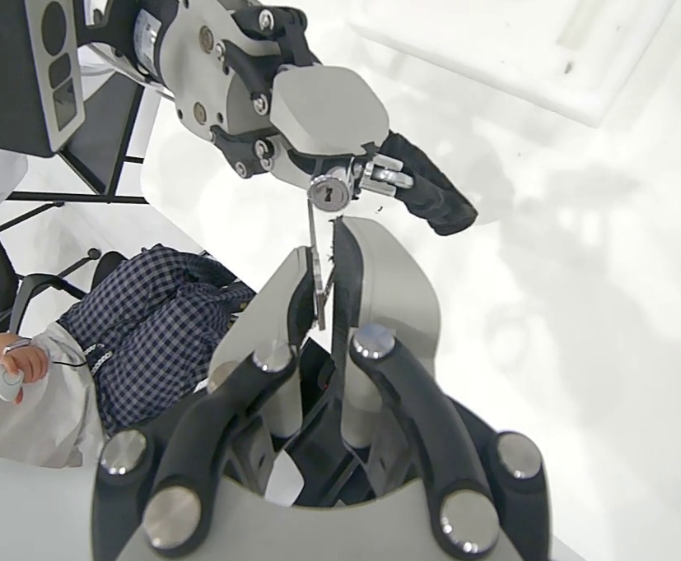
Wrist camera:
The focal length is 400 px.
What is the direct line distance between the spot at pixel [585, 134] and the spot at pixel [27, 149]? I need it in millimeters. Answer: Just about 435 millimetres.
dist the spot at pixel [657, 331] to the spot at pixel [249, 48]? I need it in millimeters. Answer: Close to 420 millimetres.
Is it the spot at pixel [268, 405] or the spot at pixel [27, 149] that's closer to the camera? Answer: The spot at pixel [268, 405] is closest.
